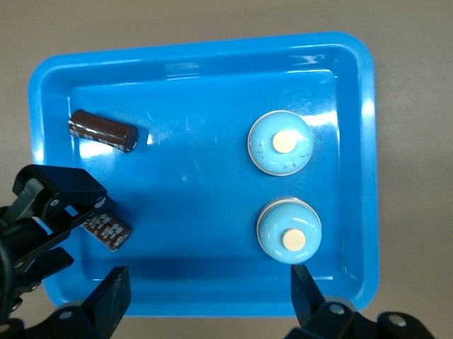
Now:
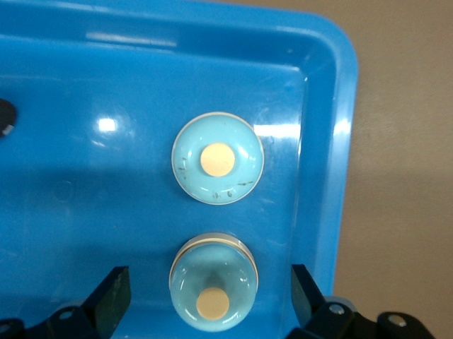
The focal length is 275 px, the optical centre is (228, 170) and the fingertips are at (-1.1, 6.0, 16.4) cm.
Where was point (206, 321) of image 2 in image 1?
[290, 254]
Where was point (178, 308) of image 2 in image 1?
[267, 250]
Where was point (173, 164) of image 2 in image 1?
[249, 151]
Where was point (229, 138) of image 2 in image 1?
[289, 126]
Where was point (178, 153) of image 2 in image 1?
[255, 142]
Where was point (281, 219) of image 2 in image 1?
[331, 182]
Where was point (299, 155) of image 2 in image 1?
[338, 133]
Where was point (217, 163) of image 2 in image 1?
[285, 143]
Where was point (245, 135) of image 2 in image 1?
[299, 123]
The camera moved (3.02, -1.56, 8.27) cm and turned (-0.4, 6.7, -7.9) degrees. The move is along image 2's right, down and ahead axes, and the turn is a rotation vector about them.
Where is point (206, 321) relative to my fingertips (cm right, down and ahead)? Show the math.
In image 1: (290, 254)
Lens distortion: small
With the camera's turn undone = (290, 254) rotated by (0.4, -6.7, 7.9) degrees = (245, 256)
Shift in y = 256 - 321 = -65 px
Pixels from centre = 256 - 170 = 86 px
Depth = (focal length × move down - pixels from centre × move ahead) / shift = (275 × (-1.56) - 86 × 8.27) / (-65) = (-429 - 711.22) / (-65) = -1140.22 / (-65) = 17.5 cm
Right of the camera = (x - centre x) × depth / focal length = (206 - 228) × 17.5 / 275 = -1.4 cm
Down from the camera = (y - centre y) × depth / focal length = (321 - 170) × 17.5 / 275 = 9.6 cm
Offset = (right, down, depth) - fingertips = (-1.4, 9.6, 17.5) - (-1.1, 6.0, 16.4) = (-0.3, 3.6, 1.1) cm
Between the fingers? no
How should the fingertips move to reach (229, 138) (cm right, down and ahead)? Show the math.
In image 1: (289, 126)
Lens distortion: small
With the camera's turn undone = (289, 126) rotated by (0.4, -6.7, 7.9) degrees = (262, 131)
Shift in x = 262 - 229 = 33 px
Pixels from centre = 262 - 228 = 34 px
Depth = (focal length × move right - pixels from centre × move ahead) / shift = (275 × 3.02 - 34 × 8.27) / 33 = (830.5 - 281.18) / 33 = 549.32 / 33 = 16.6 cm
Right of the camera = (x - centre x) × depth / focal length = (229 - 228) × 16.6 / 275 = 0.1 cm
Down from the camera = (y - centre y) × depth / focal length = (138 - 170) × 16.6 / 275 = -1.9 cm
Offset = (right, down, depth) - fingertips = (0.1, -1.9, 16.6) - (-1.1, 6.0, 16.4) = (1.2, -7.9, 0.2) cm
Between the fingers? no
